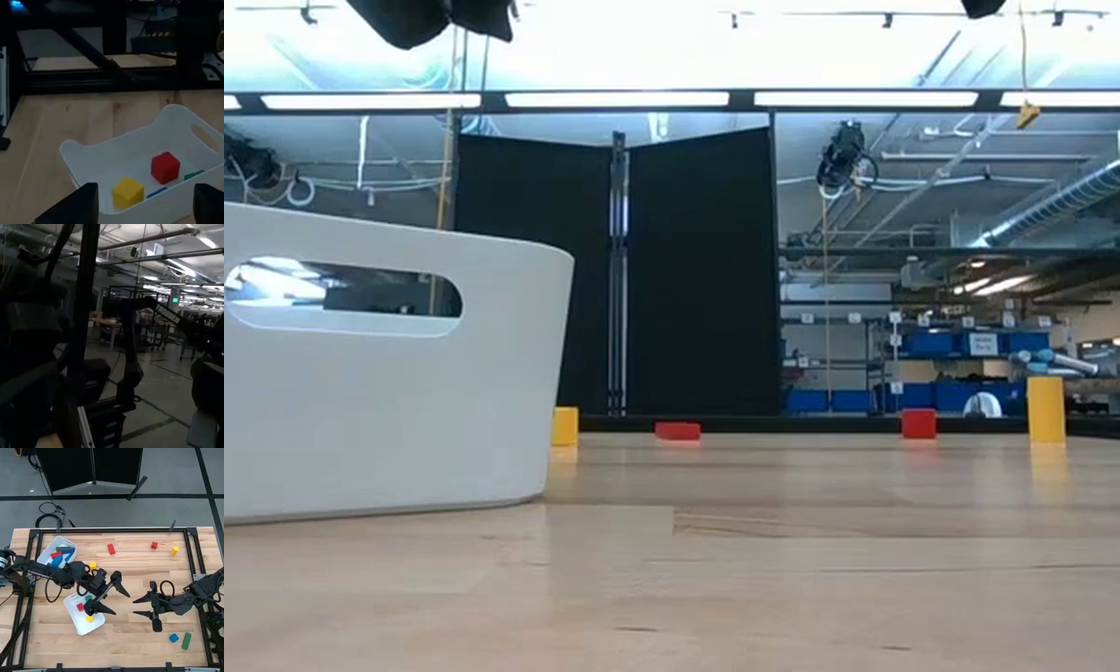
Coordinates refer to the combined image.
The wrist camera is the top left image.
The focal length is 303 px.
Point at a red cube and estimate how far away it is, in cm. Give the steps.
Location: (165, 167)
Edge pixels: (165, 152), (165, 183)
Size in pixels = 183 - 152 = 31 px
Physical size ≈ 4.5 cm
Depth = focal length × physical size / size in pixels = 303 × 4.5 / 31 = 44.0 cm
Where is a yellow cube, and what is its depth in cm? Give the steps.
Location: (128, 192)
Edge pixels: (112, 193), (143, 193)
Size in pixels = 143 - 112 = 31 px
Physical size ≈ 3.9 cm
Depth = focal length × physical size / size in pixels = 303 × 3.9 / 31 = 38.1 cm
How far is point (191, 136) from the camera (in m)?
0.44
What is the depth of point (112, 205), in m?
0.41
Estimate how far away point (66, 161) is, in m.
0.38
